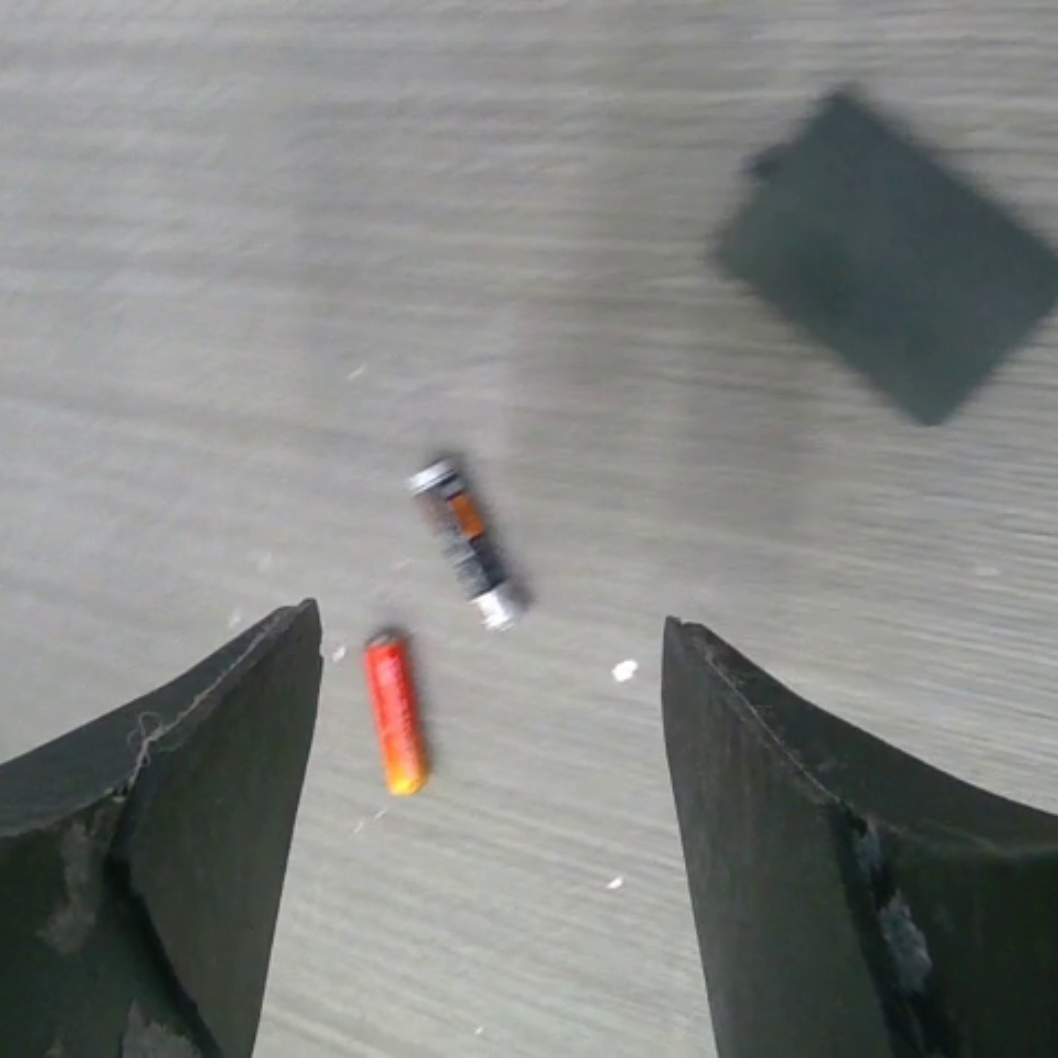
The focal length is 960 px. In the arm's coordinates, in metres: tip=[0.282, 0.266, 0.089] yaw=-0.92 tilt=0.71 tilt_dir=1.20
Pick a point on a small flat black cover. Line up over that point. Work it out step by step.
Small flat black cover: at (893, 254)
Spot straight below the gripper: (631, 517)
Error right in the image ≈ 0.051 m
Error up in the image ≈ 0.058 m
Image right, in the arm's axes = (cos(yaw), sin(yaw)) = (cos(-0.92), sin(-0.92)) = (0.606, -0.796)
Image up, in the arm's axes = (-sin(yaw), cos(yaw)) = (0.796, 0.606)
Move = error right * image right + error up * image up = 0.051 * (0.606, -0.796) + 0.058 * (0.796, 0.606) = (0.077, -0.005) m
Target = tip + move = (0.282, 0.266) + (0.077, -0.005) = (0.359, 0.261) m
Length of the move = sqrt(0.077^2 + (-0.005)^2) = 0.077 m
Lined up before moving (within 0.02 m)? 0.077 >= 0.02, so no
